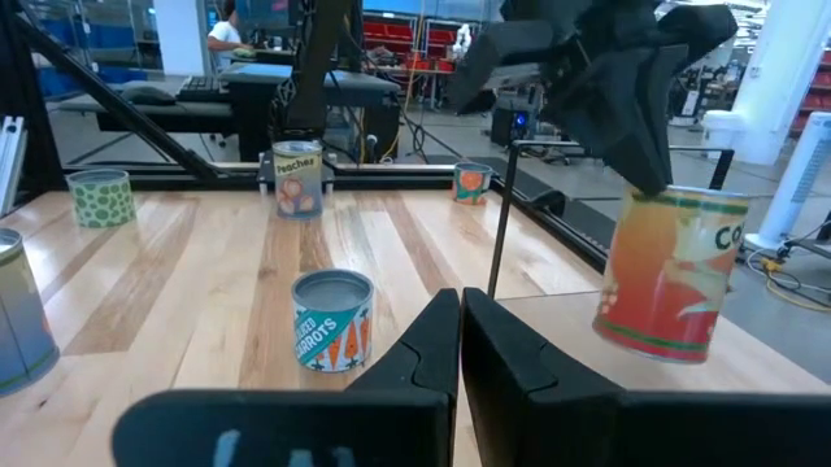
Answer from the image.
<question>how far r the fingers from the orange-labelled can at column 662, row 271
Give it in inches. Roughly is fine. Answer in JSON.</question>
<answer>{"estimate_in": 7}</answer>
